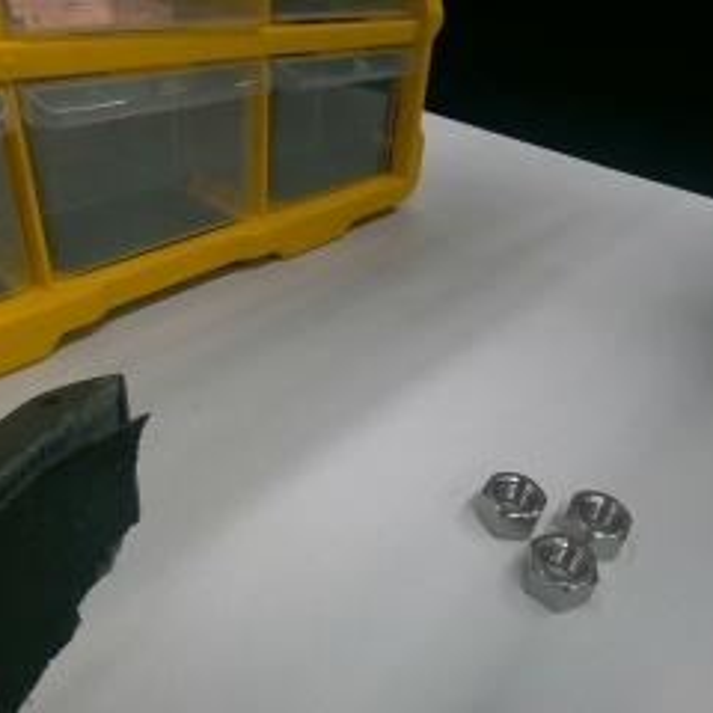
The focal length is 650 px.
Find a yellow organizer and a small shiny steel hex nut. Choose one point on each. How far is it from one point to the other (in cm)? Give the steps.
Yellow organizer: pixel (25, 126), depth ≈ 23.4 cm
Small shiny steel hex nut: pixel (595, 524), depth ≈ 21.7 cm
Difference across the image ≈ 24.7 cm
Depth difference = 23.4 - 21.7 = 1.7 cm
Total distance = sqrt(difference across the image^2 + depth difference^2) = sqrt(24.7^2 + 1.7^2) = 24.8 cm
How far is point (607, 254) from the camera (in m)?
0.43
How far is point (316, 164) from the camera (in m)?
0.37
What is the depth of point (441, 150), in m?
0.57
